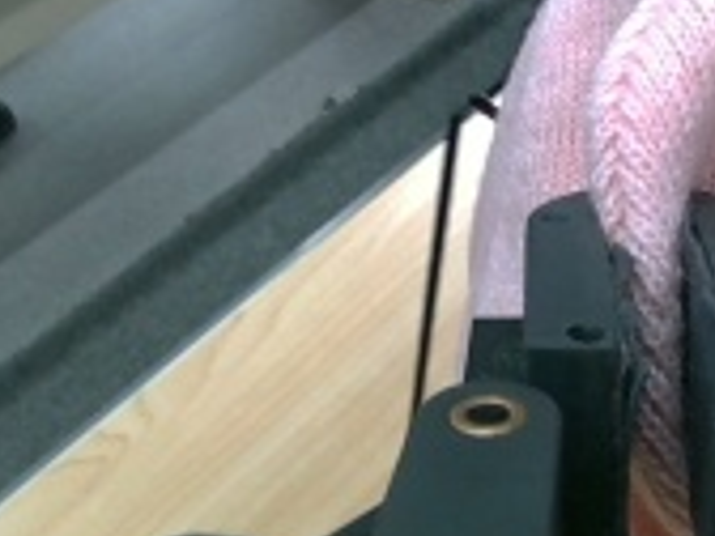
- the point at 189,257 depth estimate: 142 centimetres
- the point at 223,155 depth estimate: 157 centimetres
- straight-line distance the point at 678,189 to the point at 355,342: 33 centimetres
- more distant: the point at 300,367 or the point at 678,189: the point at 300,367
- the point at 355,342 distance from lens: 42 centimetres
